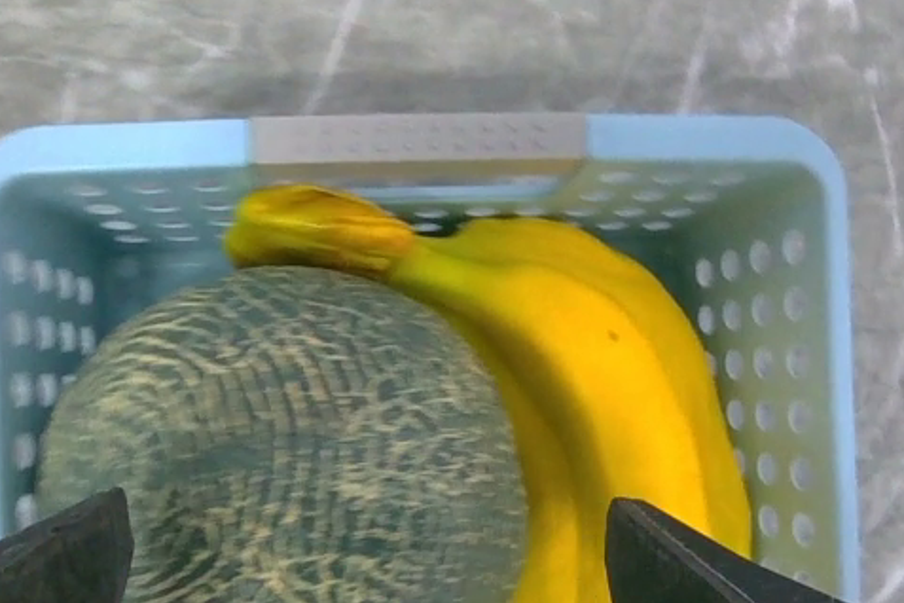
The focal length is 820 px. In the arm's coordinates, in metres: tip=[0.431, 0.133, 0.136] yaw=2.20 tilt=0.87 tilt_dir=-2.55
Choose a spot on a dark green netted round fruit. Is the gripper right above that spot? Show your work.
Dark green netted round fruit: at (287, 412)
Spot straight below the gripper: (367, 508)
Offset right in the picture ≈ -0.015 m
Offset up in the picture ≈ 0.018 m
Picture right, in the arm's axes = (cos(yaw), sin(yaw)) = (cos(2.20), sin(2.20)) = (-0.589, 0.808)
Picture up, in the arm's axes = (-sin(yaw), cos(yaw)) = (-0.808, -0.589)
Move = offset right × picture right + offset up × picture up = -0.015 × (-0.589, 0.808) + 0.018 × (-0.808, -0.589) = (-0.006, -0.023) m
New position = tip + move = (0.431, 0.133) + (-0.006, -0.023) = (0.425, 0.110) m
Distance to move = √((-0.006)² + (-0.023)²) = 0.024 m
Lined up (within 0.02 m)? 0.024 ≥ 0.02, so no
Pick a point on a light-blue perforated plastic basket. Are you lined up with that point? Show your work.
Light-blue perforated plastic basket: at (97, 203)
Spot straight below the gripper: (367, 508)
Offset right in the picture ≈ -0.069 m
Offset up in the picture ≈ 0.071 m
Picture right, in the arm's axes = (cos(yaw), sin(yaw)) = (cos(2.20), sin(2.20)) = (-0.589, 0.808)
Picture up, in the arm's axes = (-sin(yaw), cos(yaw)) = (-0.808, -0.589)
Move = offset right × picture right + offset up × picture up = -0.069 × (-0.589, 0.808) + 0.071 × (-0.808, -0.589) = (-0.017, -0.098) m
New position = tip + move = (0.431, 0.133) + (-0.017, -0.098) = (0.414, 0.035) m
Distance to move = √((-0.017)² + (-0.098)²) = 0.099 m
Lined up (within 0.02 m)? 0.099 ≥ 0.02, so no
